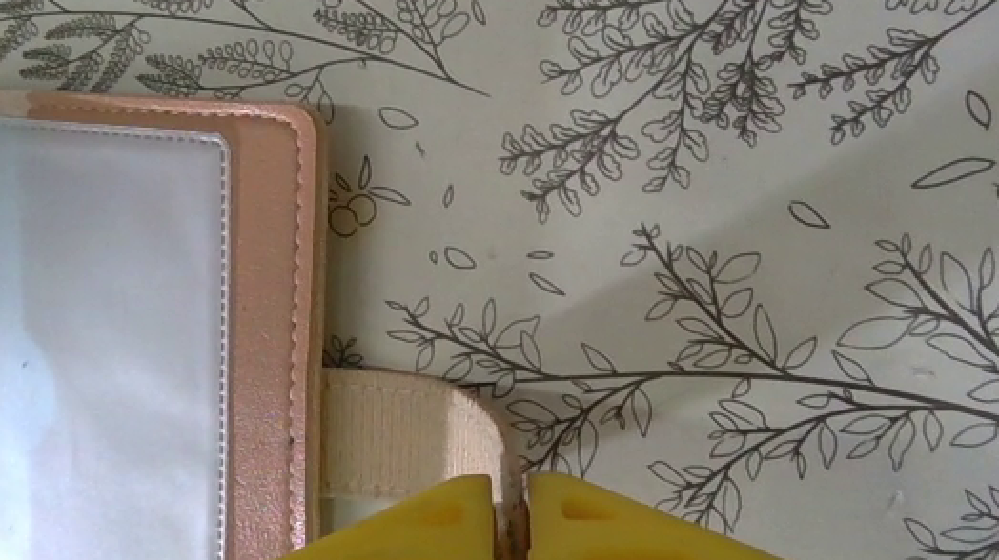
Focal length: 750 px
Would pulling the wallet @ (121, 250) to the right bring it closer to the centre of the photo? yes
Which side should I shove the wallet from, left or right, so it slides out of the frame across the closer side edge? right
